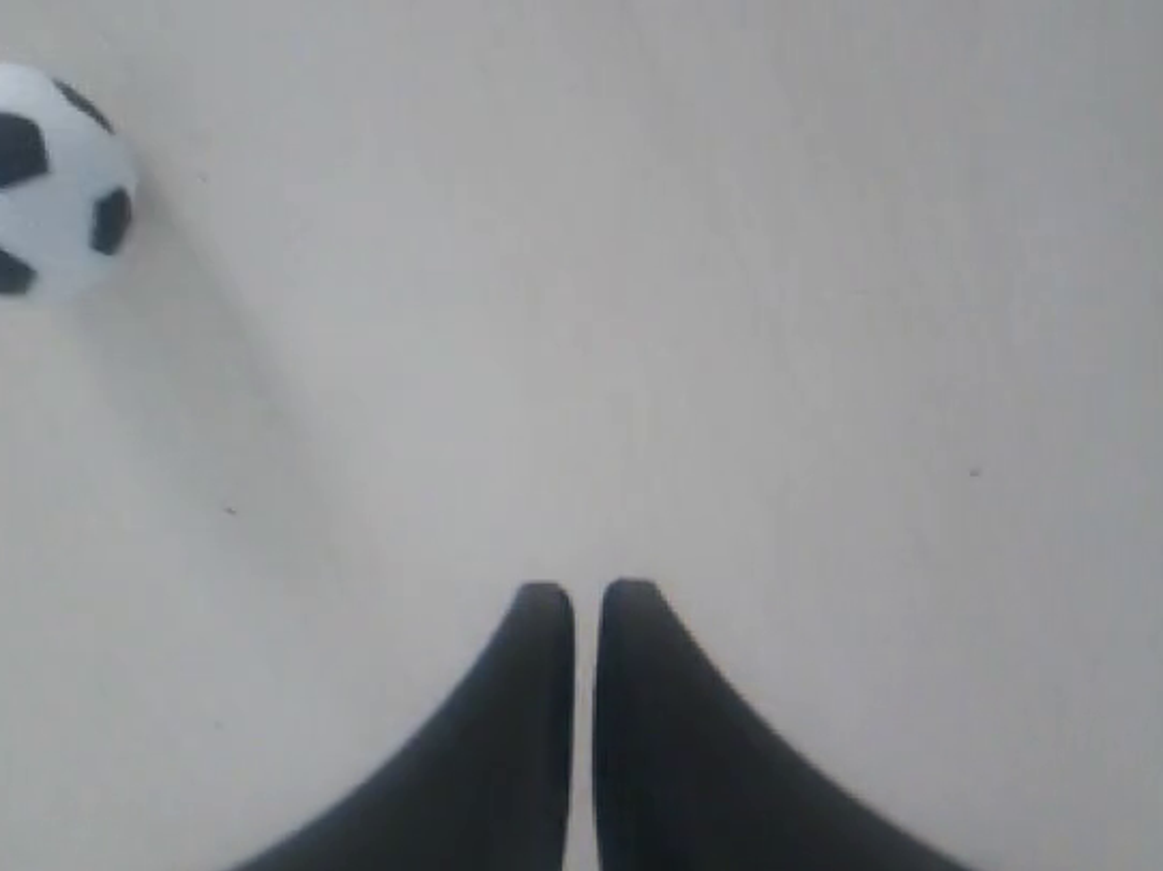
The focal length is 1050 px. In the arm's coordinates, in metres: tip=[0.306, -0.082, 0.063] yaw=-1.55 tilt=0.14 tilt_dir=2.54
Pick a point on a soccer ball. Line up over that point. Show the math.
Soccer ball: at (18, 170)
Spot straight below the gripper: (634, 406)
Error right in the image ≈ -0.084 m
Error up in the image ≈ 0.048 m
Image right, in the arm's axes = (cos(yaw), sin(yaw)) = (cos(-1.55), sin(-1.55)) = (0.021, -1.000)
Image up, in the arm's axes = (-sin(yaw), cos(yaw)) = (1.000, 0.021)
Move = error right · image right + error up · image up = -0.084 · (0.021, -1.000) + 0.048 · (1.000, 0.021) = (0.046, 0.085) m
Target = tip + move = (0.306, -0.082) + (0.046, 0.085) = (0.352, 0.003) m
Length of the move = √(0.046² + 0.085²) = 0.097 m
Already lined up (within 0.02 m)? 0.097 ≥ 0.02, so no
